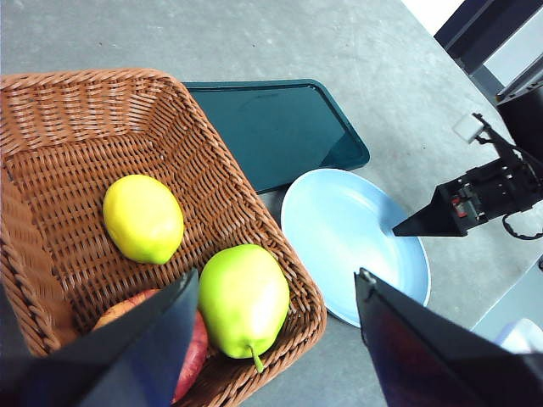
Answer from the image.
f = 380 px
Q: Calculate the distance from the point at (x=246, y=94) to the lemon located at (x=142, y=218). Measure in centimeters. Return JSON.
A: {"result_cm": 28.1}
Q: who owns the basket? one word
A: Unknown
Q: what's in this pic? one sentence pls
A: A wicker basket holding a few pieces of fruit sits on a grey surface next to a pale plate and a dark tray, with gripper parts in view.
Q: How much is the distance from the point at (x=38, y=226) to the point at (x=16, y=253) in centimeters? Return JSON.
A: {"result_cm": 7.0}
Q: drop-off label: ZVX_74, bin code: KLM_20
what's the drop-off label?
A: The drop-off label is ZVX_74.
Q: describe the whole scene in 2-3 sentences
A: A brown woven basket on a grey surface holds a yellow, a green and a reddish fruit. Beside it are an empty light blue plate and a dark green tray. Dark gripper fingers show at the bottom, and another black robotic tool reaches in from the right.
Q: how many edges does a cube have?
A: A cube has 12 edges.
Q: The lemon located at (x=142, y=218) closer than the point at (x=246, y=94)? Return JSON.
A: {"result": true}
